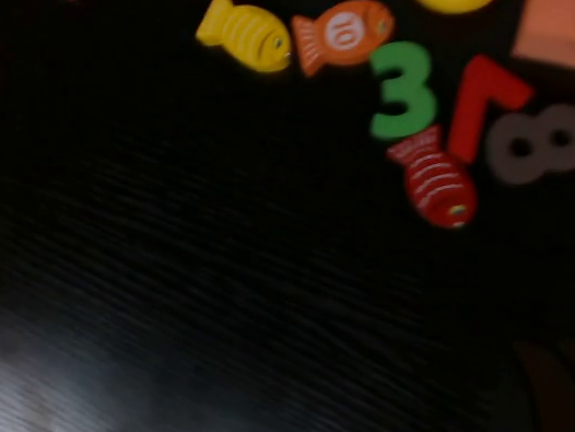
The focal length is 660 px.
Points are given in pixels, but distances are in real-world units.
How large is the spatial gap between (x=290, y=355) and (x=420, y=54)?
0.477 ft

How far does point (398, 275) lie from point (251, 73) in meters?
0.113

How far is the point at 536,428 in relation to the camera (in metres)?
0.087

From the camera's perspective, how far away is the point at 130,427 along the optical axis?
0.307 meters

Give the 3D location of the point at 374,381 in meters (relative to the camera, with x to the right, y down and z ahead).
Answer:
(0.037, 0.071, 0.286)

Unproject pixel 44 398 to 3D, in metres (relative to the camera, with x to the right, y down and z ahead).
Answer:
(-0.116, 0.087, 0.316)

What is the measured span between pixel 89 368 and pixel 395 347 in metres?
0.143

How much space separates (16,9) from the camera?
329 millimetres

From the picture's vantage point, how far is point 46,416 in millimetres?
316

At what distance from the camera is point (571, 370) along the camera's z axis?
0.332ft

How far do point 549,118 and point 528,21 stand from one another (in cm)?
4.1

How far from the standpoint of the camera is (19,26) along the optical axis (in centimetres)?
32.8

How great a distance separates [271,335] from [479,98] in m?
0.137

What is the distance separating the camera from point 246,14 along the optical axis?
0.300m

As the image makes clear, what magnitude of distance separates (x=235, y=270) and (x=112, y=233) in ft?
0.207

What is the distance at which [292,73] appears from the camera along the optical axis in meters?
0.301

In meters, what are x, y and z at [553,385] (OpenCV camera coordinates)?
(0.038, 0.024, 0.095)

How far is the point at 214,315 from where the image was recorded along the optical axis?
0.301m
